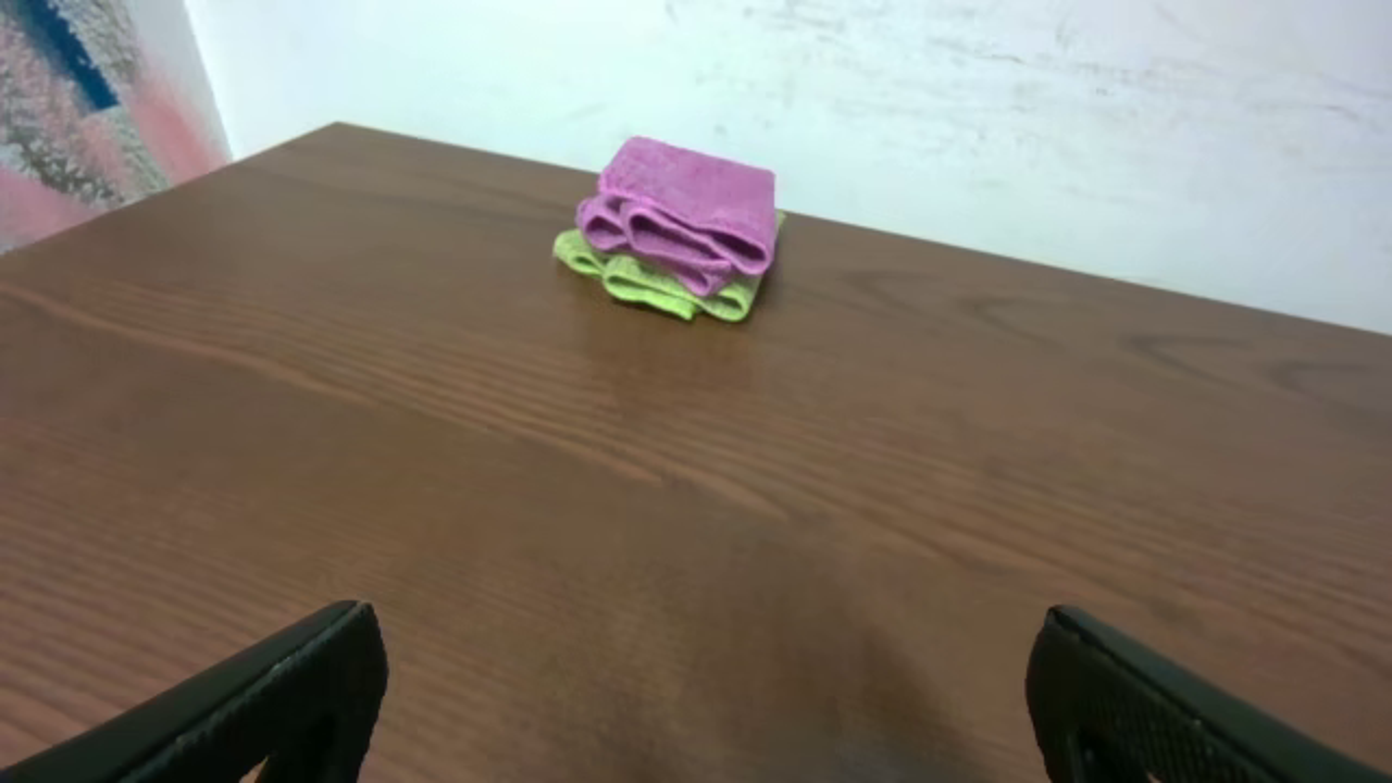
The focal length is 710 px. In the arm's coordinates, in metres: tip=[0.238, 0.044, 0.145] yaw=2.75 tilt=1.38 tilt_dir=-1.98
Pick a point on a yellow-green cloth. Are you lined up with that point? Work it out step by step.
Yellow-green cloth: at (636, 281)
Going straight down, the gripper lands: below the picture
Gap right in the picture ≈ -0.029 m
Gap up in the picture ≈ 0.338 m
Picture right, in the arm's axes = (cos(yaw), sin(yaw)) = (cos(2.75), sin(2.75)) = (-0.924, 0.382)
Picture up, in the arm's axes = (-sin(yaw), cos(yaw)) = (-0.382, -0.924)
Move = gap right * picture right + gap up * picture up = -0.029 * (-0.924, 0.382) + 0.338 * (-0.382, -0.924) = (-0.102, -0.323) m
New position = tip + move = (0.238, 0.044) + (-0.102, -0.323) = (0.136, -0.279) m
Distance to move = sqrt((-0.102)^2 + (-0.323)^2) = 0.339 m
Lined up (within 0.02 m)? 0.339 >= 0.02, so no
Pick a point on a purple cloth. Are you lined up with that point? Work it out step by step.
Purple cloth: at (679, 209)
Going straight down, the gripper lands: below the picture
Gap right in the picture ≈ -0.006 m
Gap up in the picture ≈ 0.348 m
Picture right, in the arm's axes = (cos(yaw), sin(yaw)) = (cos(2.75), sin(2.75)) = (-0.924, 0.382)
Picture up, in the arm's axes = (-sin(yaw), cos(yaw)) = (-0.382, -0.924)
Move = gap right * picture right + gap up * picture up = -0.006 * (-0.924, 0.382) + 0.348 * (-0.382, -0.924) = (-0.127, -0.324) m
New position = tip + move = (0.238, 0.044) + (-0.127, -0.324) = (0.111, -0.280) m
Distance to move = sqrt((-0.127)^2 + (-0.324)^2) = 0.348 m
Lined up (within 0.02 m)? 0.348 >= 0.02, so no
